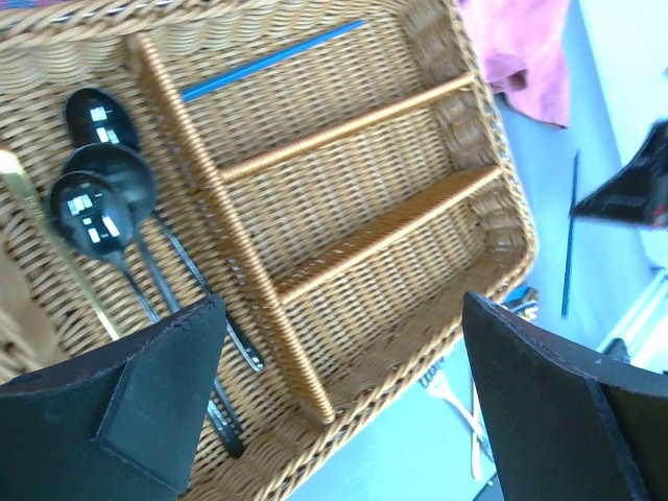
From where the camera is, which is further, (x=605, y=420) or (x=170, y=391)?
(x=170, y=391)

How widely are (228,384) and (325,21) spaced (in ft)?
0.965

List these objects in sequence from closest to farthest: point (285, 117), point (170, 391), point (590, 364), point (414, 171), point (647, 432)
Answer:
point (647, 432) < point (590, 364) < point (170, 391) < point (285, 117) < point (414, 171)

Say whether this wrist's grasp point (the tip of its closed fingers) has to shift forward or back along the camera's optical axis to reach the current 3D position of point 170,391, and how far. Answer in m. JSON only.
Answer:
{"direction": "back", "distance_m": 0.046}

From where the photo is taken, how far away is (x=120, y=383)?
0.081 meters

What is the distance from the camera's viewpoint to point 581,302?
1.827 feet

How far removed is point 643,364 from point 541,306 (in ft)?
0.975

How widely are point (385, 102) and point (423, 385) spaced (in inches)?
10.59

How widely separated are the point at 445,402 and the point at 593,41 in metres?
0.595

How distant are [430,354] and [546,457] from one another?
238 mm

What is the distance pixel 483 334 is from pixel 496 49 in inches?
17.62

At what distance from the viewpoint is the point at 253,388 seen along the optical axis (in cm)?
29.6

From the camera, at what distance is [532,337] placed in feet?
0.325

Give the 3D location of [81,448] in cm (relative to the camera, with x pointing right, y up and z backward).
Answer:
(-4.4, -3.4, -6.9)

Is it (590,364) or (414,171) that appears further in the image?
(414,171)

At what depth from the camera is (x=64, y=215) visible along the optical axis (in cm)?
21.7

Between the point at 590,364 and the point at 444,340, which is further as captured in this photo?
the point at 444,340

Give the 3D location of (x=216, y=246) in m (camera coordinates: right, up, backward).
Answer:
(-0.086, 0.003, -0.285)

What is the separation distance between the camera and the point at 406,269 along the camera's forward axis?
380 mm

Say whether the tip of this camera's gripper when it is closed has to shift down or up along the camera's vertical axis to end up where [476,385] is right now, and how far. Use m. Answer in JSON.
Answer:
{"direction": "down", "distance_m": 0.025}

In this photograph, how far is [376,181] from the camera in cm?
36.6

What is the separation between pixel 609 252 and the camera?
0.607 metres

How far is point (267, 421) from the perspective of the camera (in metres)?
0.297

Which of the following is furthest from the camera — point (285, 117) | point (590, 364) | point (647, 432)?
point (285, 117)

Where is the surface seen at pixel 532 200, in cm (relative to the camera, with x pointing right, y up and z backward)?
(24.1, 6.3, -50.6)

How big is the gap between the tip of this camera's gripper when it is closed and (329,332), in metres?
0.189

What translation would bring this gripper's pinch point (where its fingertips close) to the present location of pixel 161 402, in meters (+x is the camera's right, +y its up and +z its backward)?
(-0.044, -0.018, 0.051)
